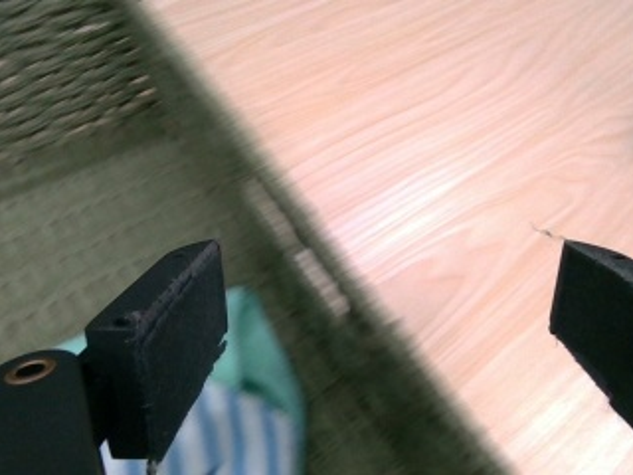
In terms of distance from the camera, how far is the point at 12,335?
23.8cm

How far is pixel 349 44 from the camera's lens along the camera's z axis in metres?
0.374

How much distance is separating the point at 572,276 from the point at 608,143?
31.8 cm

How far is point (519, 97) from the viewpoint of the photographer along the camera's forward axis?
0.351 metres

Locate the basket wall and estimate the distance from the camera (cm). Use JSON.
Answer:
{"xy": [30, 90], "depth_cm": 26.8}

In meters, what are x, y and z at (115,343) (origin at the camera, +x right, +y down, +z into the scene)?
(-0.029, 0.016, 0.065)

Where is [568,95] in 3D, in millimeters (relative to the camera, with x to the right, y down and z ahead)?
(221, -124, 356)

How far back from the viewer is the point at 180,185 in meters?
0.289

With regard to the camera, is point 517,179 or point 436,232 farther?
point 517,179

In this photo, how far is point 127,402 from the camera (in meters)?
0.067

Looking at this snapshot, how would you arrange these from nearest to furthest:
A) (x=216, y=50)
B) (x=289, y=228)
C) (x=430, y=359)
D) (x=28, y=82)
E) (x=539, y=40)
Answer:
(x=289, y=228) < (x=430, y=359) < (x=28, y=82) < (x=216, y=50) < (x=539, y=40)

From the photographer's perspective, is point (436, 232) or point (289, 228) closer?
point (289, 228)

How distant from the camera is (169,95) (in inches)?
10.08

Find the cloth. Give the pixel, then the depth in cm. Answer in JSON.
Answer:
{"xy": [230, 436], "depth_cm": 18.5}

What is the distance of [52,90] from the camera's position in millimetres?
275

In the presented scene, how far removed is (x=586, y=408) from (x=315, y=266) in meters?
0.192

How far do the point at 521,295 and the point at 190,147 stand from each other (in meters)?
0.234

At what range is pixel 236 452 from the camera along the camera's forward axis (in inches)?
7.18

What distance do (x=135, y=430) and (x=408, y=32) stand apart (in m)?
0.402
